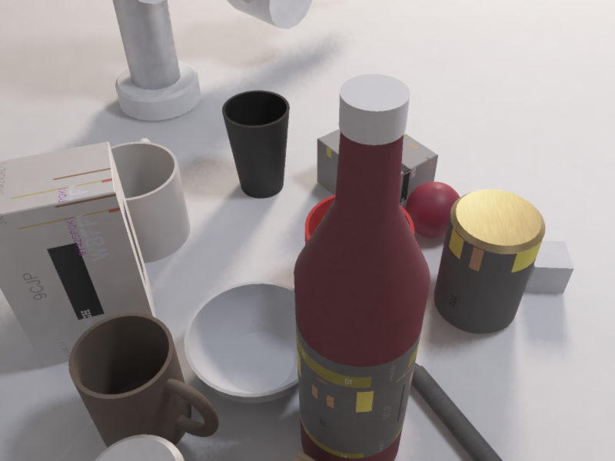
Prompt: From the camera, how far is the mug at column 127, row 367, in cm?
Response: 48.5 cm.

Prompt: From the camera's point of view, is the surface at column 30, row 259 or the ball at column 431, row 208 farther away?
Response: The ball at column 431, row 208.

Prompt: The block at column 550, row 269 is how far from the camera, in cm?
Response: 54.7 cm.

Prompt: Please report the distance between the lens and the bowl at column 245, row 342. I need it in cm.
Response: 52.9 cm.

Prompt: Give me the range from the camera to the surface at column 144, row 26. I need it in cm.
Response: 71.4 cm.

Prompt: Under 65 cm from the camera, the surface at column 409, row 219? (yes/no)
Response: Yes.

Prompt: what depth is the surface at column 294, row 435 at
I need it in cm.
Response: 47.1 cm.

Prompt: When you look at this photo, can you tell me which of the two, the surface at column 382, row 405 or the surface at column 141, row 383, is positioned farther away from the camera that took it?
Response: The surface at column 141, row 383.

